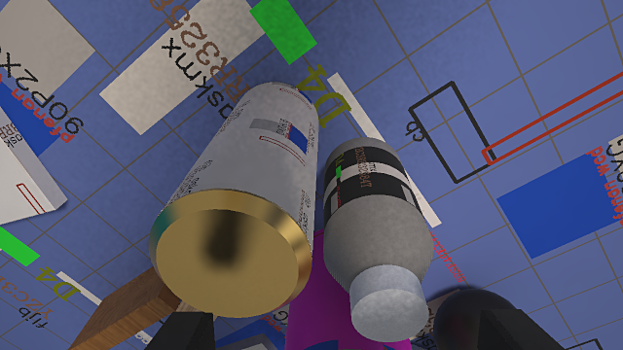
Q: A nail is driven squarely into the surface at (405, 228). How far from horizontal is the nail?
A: ~29°.
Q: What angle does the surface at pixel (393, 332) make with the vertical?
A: ~90°.
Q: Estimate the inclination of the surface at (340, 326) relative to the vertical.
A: ~0°.
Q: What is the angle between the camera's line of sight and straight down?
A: ~28°.
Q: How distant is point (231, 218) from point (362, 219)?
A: ~7 centimetres.
